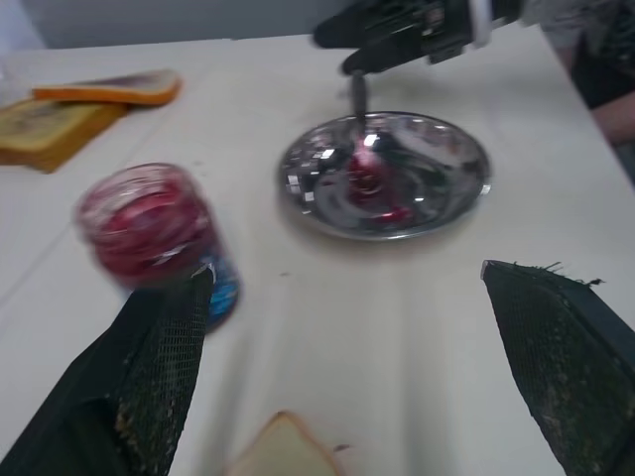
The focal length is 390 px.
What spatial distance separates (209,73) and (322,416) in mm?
433

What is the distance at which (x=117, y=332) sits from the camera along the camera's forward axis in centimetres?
6.6

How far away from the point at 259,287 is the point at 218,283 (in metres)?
0.036

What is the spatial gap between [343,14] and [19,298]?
0.308 meters

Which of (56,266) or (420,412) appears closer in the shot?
(420,412)

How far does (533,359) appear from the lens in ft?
0.263

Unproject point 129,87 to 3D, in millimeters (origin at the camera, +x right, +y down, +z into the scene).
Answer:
(-200, -163, 416)

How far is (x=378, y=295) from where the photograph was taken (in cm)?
21.9

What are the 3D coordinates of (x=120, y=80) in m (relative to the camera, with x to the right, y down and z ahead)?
(-0.220, -0.180, 0.437)

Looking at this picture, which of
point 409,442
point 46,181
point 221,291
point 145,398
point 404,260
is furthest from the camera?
point 46,181

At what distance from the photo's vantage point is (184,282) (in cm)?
8.3

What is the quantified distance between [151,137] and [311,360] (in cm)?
29.5

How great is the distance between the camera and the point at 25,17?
0.648 metres

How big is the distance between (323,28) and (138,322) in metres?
0.315

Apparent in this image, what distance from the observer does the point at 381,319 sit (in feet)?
0.679

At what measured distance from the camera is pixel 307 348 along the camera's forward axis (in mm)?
200

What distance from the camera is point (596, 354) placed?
2.45 inches

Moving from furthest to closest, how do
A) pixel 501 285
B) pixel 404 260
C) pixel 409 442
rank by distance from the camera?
1. pixel 404 260
2. pixel 409 442
3. pixel 501 285

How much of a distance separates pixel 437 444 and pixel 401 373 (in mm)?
34

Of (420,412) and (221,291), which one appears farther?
(221,291)

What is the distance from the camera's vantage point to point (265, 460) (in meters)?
0.156

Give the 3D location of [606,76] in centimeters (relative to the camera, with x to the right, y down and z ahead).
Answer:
(63.0, -35.6, 84.1)

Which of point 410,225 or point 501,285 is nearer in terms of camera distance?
point 501,285
